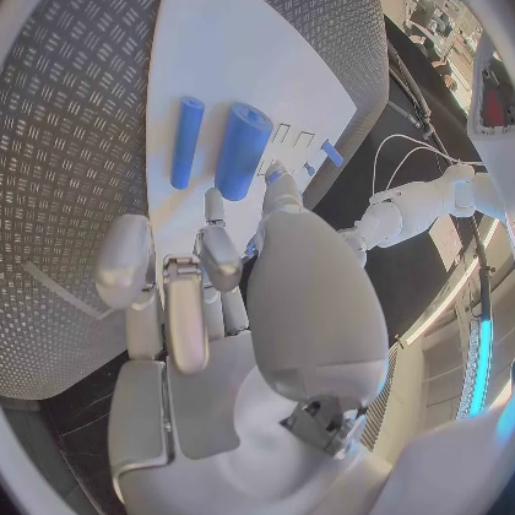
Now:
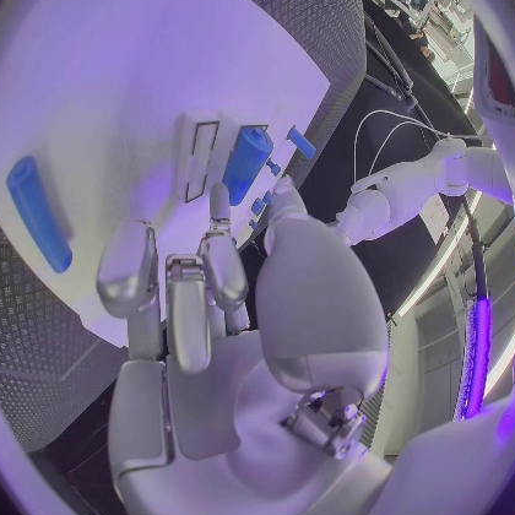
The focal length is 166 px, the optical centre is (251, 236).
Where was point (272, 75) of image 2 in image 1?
[320, 98]
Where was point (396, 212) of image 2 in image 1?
[407, 225]
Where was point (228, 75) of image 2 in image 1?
[298, 94]
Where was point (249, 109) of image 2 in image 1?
[303, 119]
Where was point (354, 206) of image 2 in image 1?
[371, 215]
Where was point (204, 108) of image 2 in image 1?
[282, 111]
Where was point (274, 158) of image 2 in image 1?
[309, 162]
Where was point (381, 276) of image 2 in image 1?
[392, 296]
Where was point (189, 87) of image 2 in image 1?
[278, 96]
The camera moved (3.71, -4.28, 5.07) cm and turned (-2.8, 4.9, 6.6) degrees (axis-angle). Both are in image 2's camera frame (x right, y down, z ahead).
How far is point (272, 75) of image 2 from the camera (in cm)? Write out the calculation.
In image 1: (320, 98)
Lens distortion: too large to triangulate
Depth ~ 12.1 cm
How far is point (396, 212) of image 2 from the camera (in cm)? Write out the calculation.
In image 1: (407, 225)
Lens distortion: too large to triangulate
Depth ~ 26.1 cm
